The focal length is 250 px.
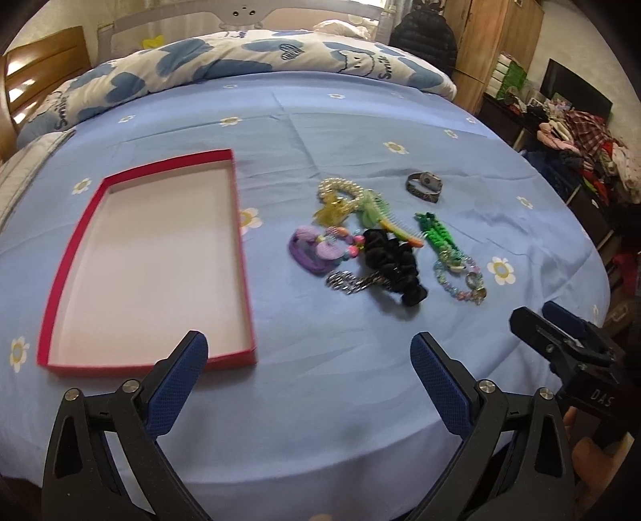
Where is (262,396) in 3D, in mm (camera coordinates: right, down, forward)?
(-32, 92, 152)

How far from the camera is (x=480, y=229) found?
297 mm

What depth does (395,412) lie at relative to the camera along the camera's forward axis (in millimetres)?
147

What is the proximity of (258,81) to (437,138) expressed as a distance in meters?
0.570

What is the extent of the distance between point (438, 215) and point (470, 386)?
0.294 metres

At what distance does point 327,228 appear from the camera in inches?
9.92

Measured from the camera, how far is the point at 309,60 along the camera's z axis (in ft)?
2.177

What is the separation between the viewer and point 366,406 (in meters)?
0.151

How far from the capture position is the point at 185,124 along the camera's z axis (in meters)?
0.409

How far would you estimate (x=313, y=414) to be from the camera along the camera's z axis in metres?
0.146

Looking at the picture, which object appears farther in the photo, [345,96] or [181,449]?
[345,96]

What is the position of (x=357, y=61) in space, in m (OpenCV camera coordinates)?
(0.187, -0.784, 0.707)

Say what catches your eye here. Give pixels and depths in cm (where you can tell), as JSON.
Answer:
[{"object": "cluttered dresser", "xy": [573, 132]}, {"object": "shallow red box", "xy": [80, 225]}, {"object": "wardrobe", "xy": [493, 44]}, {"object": "watch", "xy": [425, 186], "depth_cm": 35.4}, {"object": "folded blue-and-white quilt", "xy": [240, 60], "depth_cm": 60.0}]

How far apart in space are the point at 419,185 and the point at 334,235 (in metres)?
0.203

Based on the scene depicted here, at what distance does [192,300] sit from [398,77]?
1.113 m

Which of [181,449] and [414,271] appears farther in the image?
[414,271]

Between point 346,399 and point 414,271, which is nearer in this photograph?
point 346,399

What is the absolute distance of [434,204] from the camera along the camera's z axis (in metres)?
0.320
